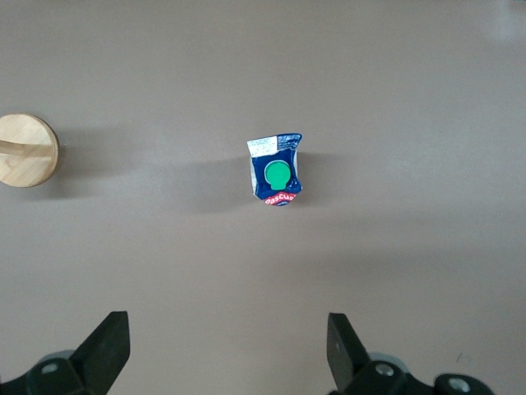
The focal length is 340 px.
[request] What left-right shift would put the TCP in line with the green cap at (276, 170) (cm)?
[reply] right by 4.3 cm
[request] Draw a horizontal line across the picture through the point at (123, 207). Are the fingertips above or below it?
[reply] below
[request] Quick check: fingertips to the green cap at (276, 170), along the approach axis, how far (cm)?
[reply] roughly 25.2 cm
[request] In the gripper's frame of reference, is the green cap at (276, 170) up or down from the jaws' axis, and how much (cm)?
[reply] up by 8.4 cm
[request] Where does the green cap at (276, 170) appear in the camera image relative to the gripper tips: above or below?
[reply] above
